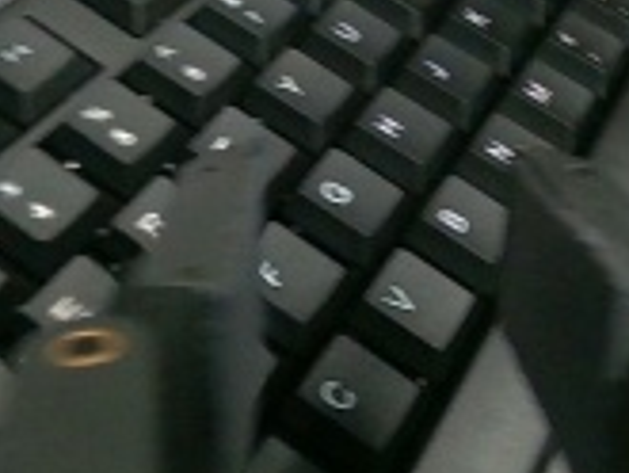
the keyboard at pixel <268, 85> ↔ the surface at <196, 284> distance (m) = 0.082
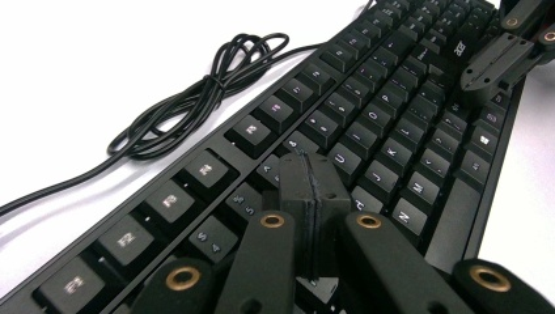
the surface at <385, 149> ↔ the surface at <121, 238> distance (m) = 0.122
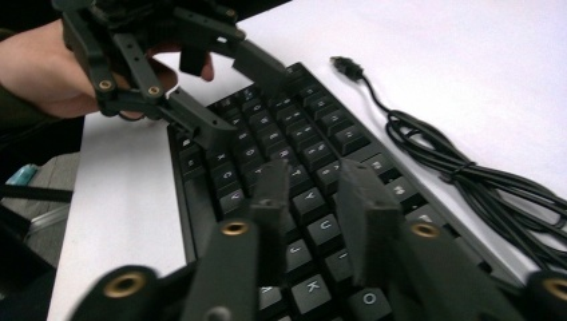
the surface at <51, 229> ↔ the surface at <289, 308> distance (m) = 1.382
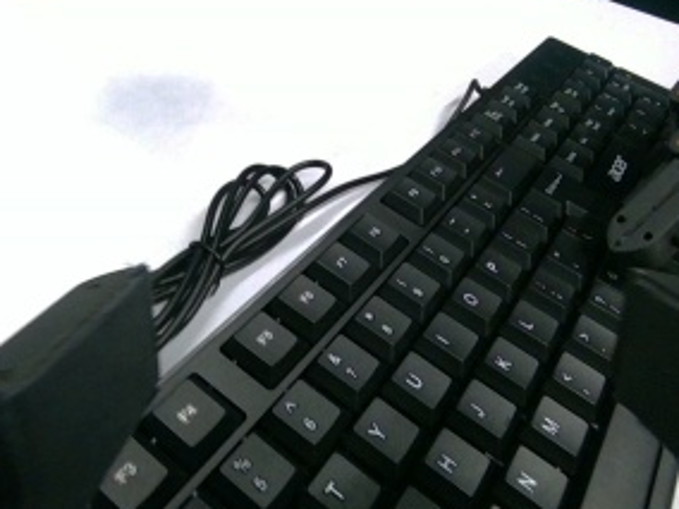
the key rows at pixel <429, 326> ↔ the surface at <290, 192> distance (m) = 0.087
